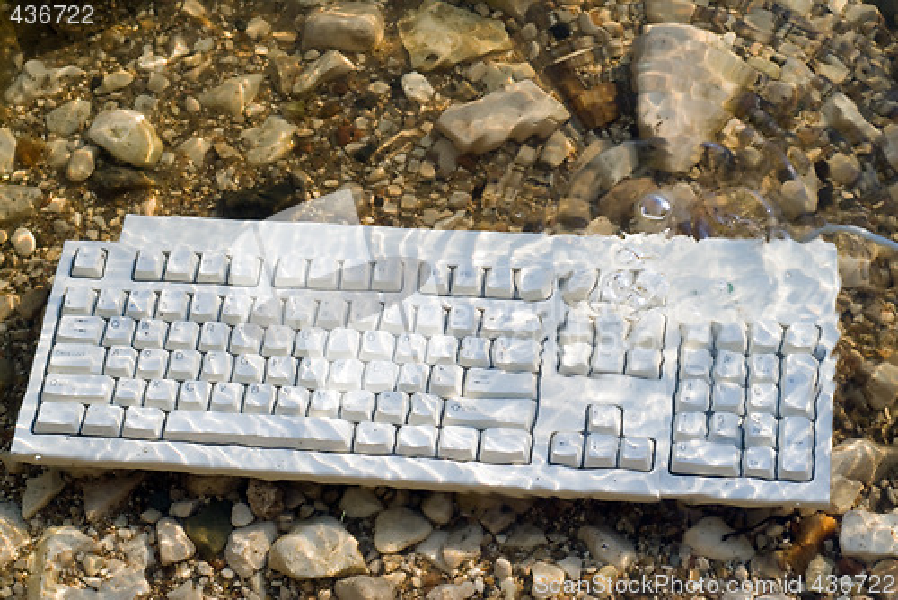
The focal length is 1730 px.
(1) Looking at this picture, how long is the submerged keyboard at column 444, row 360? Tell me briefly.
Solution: It measures roughly 457mm.
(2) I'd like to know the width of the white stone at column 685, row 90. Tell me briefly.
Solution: Somewhere near 75mm.
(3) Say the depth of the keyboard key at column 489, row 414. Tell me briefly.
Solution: Estimated at 982mm.
